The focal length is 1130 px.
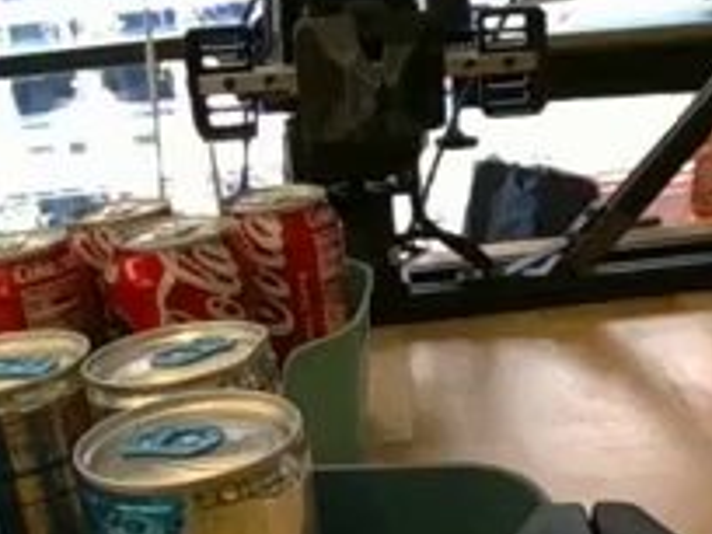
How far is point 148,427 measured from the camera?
0.887 feet

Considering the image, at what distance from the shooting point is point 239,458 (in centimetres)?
24.5

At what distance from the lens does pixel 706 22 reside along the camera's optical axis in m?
1.097

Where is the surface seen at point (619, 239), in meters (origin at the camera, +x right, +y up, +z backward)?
(0.189, 0.020, -0.800)

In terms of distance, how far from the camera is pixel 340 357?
0.525 meters

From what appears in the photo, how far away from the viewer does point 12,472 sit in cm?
30.2

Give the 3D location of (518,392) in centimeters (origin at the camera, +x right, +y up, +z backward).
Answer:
(9.6, -7.4, -65.2)

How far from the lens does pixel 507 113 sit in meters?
0.594

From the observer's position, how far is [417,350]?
0.752 m

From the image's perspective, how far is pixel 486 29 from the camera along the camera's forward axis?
590 millimetres

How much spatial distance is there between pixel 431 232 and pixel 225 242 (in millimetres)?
290

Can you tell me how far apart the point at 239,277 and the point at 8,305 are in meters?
0.103

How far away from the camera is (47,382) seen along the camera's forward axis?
0.316 meters

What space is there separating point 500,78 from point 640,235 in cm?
33.5

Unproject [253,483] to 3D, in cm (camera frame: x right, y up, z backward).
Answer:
(-2.2, -4.7, -24.2)
